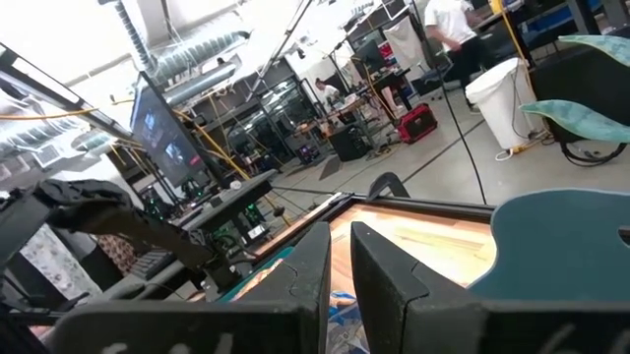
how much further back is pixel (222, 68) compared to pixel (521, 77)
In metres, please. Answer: 2.42 metres
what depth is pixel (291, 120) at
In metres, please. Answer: 5.17 metres
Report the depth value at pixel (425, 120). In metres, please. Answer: 4.10 metres
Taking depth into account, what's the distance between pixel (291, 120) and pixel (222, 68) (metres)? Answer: 1.30 metres
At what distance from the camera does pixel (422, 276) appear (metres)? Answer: 0.07 metres
